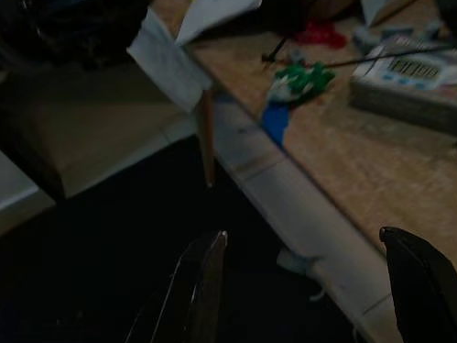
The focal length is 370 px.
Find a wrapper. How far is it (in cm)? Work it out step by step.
Location: (294, 82)
Endpoints: (272, 82), (329, 82)
Size in the image = 329 - 272 = 57 px
Real size ~ 4.0 cm
Distance from the camera = focal length * real size / size in the image = 370 * 4.0 / 57 = 26.0 cm
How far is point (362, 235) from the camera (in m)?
0.188
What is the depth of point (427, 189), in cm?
19.1
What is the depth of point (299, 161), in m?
0.225
